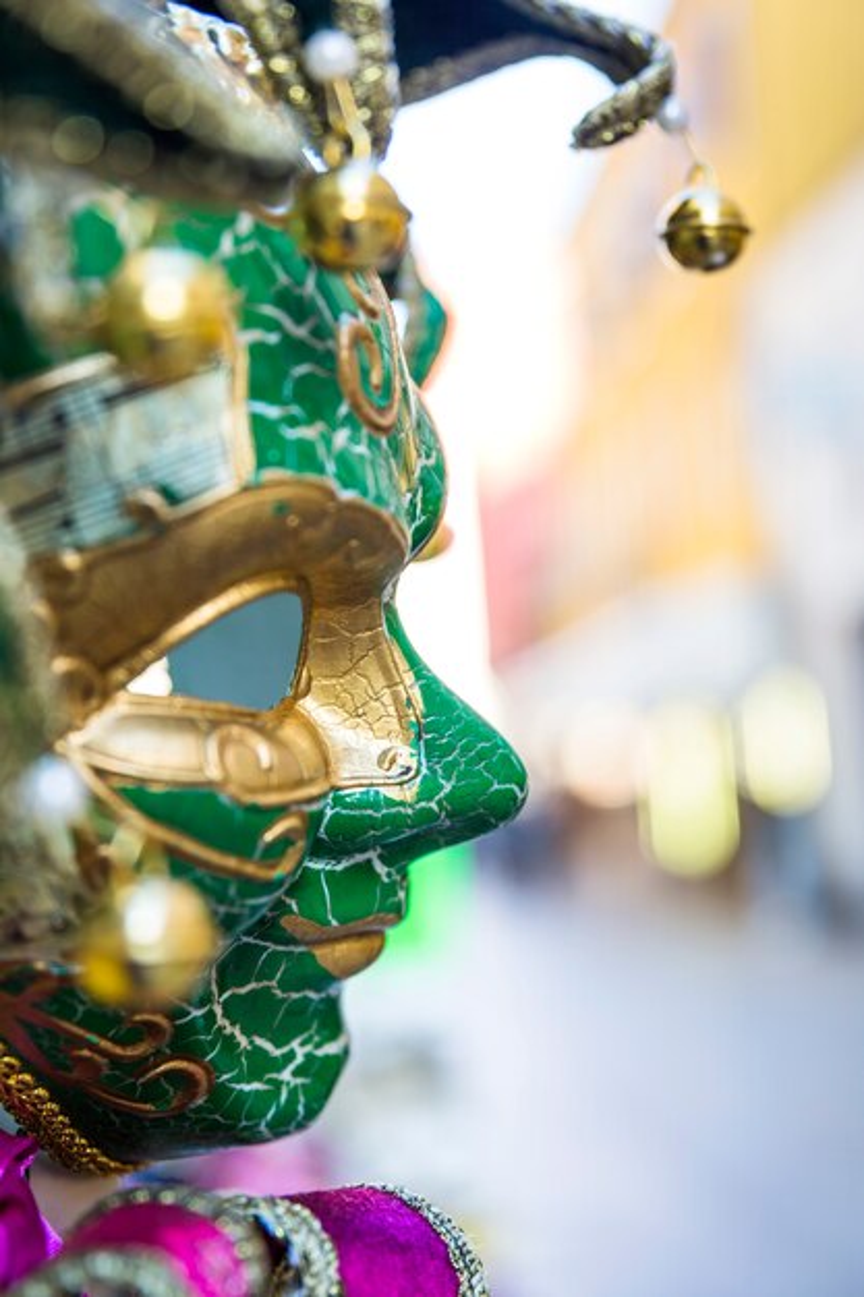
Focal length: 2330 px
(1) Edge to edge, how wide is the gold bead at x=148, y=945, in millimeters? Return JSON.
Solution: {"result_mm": 23}
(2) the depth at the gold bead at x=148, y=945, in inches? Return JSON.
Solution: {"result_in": 14.1}
